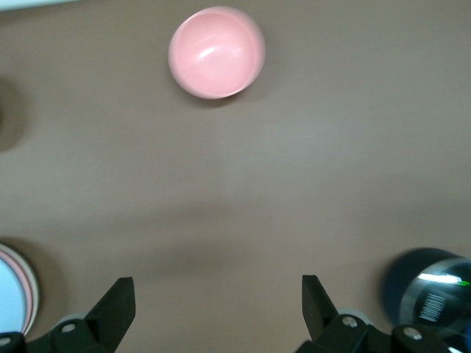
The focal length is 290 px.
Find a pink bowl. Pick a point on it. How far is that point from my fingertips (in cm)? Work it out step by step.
Where the fingertips would meet: pixel (218, 281), depth ~ 16.4 cm
Pink bowl: pixel (216, 52), depth ~ 47.6 cm
Forward = object depth - fingertip depth = 47.6 - 16.4 = 31.2 cm
Right of the fingertips ~ -2.4 cm
Down from the fingertips ~ -27.0 cm
Distance = sqrt(forward**2 + right**2 + down**2) = sqrt(31.2**2 + (-2.4)**2 + (-27.0)**2) = 41.3 cm
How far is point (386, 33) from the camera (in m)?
0.49
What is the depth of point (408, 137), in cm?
49.7
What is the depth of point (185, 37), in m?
0.45
